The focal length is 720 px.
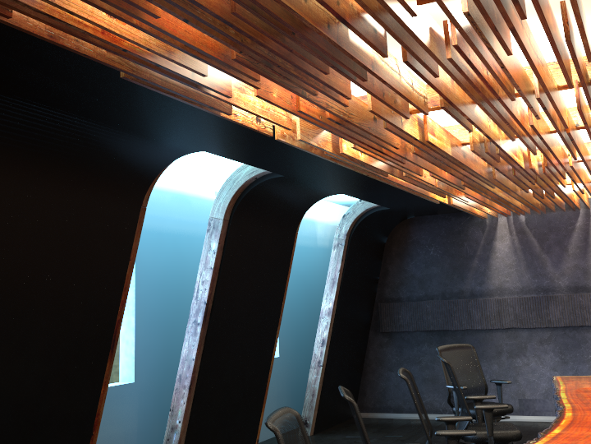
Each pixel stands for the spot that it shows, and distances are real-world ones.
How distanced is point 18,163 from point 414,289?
307 inches

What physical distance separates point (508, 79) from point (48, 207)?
3.32 meters

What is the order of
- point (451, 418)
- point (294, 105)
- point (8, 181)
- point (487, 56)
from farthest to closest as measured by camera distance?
point (451, 418) > point (8, 181) > point (294, 105) > point (487, 56)

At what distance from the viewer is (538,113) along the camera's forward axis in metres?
4.78

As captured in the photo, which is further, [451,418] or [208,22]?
[451,418]

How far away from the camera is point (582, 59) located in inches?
163

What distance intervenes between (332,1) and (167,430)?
5.67 meters

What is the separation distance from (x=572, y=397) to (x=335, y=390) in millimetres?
4601

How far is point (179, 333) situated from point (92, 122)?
4173mm

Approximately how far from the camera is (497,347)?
1096cm

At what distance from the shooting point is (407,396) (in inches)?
453

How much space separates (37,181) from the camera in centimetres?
511

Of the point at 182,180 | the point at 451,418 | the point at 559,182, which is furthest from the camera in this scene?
the point at 182,180

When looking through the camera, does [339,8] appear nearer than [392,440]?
Yes

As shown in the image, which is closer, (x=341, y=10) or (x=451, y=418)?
(x=341, y=10)

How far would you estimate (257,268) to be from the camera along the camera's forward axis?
8.18m

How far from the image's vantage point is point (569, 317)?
10.5 metres

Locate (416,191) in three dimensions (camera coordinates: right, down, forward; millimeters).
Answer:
(1335, -344, 7951)

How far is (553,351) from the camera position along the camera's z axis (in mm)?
10615

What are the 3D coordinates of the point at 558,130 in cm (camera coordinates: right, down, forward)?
(193, -67, 525)

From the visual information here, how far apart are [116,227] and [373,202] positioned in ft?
14.4

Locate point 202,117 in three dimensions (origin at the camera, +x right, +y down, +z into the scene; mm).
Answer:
(-644, -717, 4927)

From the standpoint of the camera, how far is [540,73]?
3889 millimetres
